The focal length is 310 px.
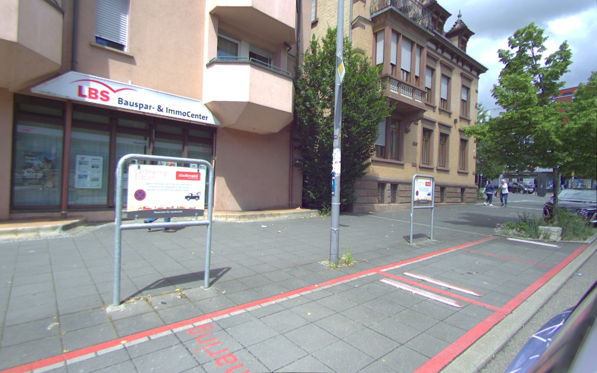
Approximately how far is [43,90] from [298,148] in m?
8.24

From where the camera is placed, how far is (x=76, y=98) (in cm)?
724

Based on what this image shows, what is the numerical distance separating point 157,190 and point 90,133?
6.24 meters

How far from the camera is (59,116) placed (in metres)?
7.76

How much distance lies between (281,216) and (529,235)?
24.5ft

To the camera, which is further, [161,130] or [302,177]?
[302,177]

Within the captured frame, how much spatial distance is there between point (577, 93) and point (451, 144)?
29.1 feet

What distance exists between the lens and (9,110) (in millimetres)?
6854

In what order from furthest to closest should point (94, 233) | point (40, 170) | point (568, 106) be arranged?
point (568, 106) → point (40, 170) → point (94, 233)

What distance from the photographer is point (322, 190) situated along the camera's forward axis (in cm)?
1221

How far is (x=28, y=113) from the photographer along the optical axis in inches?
288

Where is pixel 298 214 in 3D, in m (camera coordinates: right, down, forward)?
(0.14, 1.12, 11.35)

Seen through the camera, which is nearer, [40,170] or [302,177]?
[40,170]

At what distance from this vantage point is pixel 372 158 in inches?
552

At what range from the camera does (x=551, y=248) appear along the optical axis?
7.29 meters

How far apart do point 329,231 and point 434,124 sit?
12253mm

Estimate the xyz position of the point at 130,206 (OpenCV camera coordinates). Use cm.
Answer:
(-185, 25, 348)

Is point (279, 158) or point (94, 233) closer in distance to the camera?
point (94, 233)

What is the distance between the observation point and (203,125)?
33.0 ft

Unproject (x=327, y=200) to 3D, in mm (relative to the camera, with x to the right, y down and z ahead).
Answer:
(1315, 661, 12139)

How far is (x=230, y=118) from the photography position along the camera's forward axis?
960cm

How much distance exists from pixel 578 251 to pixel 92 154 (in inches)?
490

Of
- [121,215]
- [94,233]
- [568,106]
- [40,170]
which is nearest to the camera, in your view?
[121,215]
